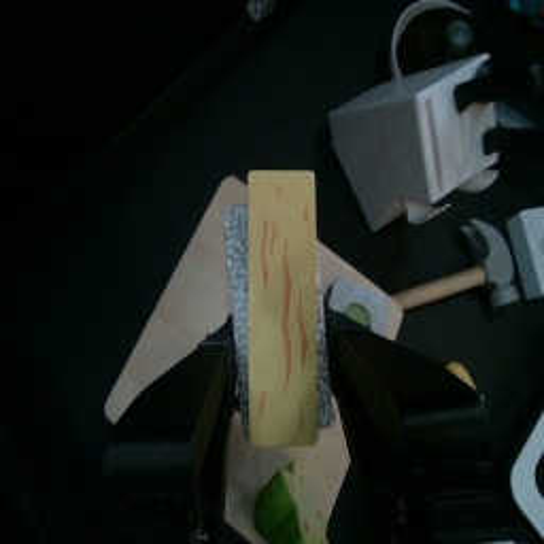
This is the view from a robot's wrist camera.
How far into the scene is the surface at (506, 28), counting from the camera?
I'd say 15.9 inches.
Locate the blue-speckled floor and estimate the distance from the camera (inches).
I don't see the blue-speckled floor anywhere in the frame.
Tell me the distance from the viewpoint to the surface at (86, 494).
About 11.6 inches.
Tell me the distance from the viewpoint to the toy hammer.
Somewhere near 12.8 inches.
